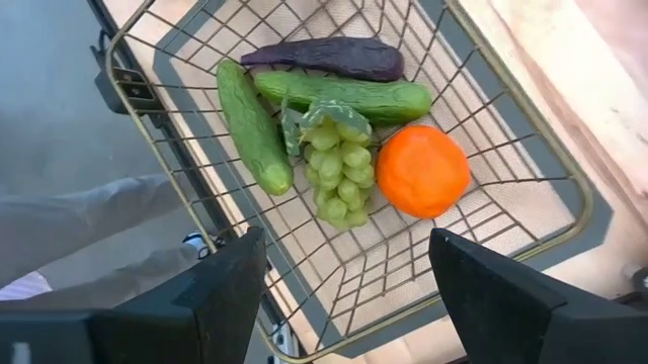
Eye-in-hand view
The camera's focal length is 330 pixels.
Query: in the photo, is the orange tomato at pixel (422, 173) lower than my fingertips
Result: No.
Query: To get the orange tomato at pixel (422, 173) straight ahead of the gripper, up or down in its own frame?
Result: Down.
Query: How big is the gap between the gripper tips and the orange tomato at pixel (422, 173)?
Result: approx 15 centimetres
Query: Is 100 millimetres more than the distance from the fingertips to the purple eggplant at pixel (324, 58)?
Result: No.
